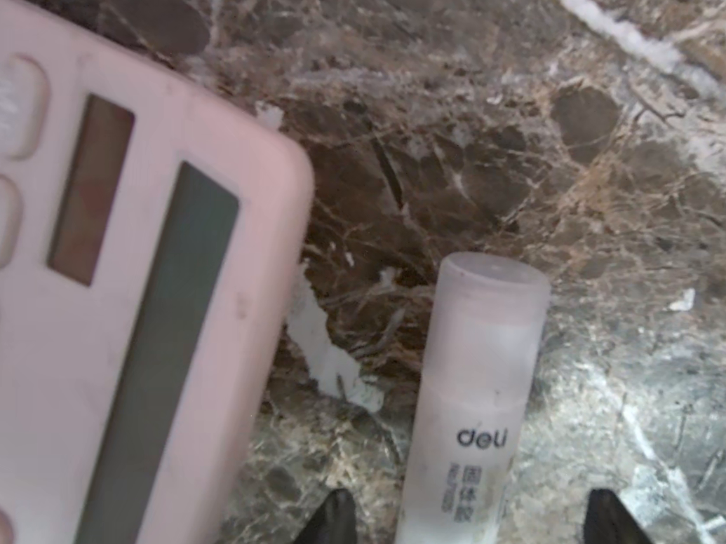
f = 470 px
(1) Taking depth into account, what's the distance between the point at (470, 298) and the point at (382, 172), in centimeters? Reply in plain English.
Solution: As the crow flies, the point at (470, 298) to the point at (382, 172) is 3.8 centimeters.
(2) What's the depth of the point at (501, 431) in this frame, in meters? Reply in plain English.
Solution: From the lens, the point at (501, 431) is about 0.099 meters away.
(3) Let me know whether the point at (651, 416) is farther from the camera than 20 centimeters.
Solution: No.
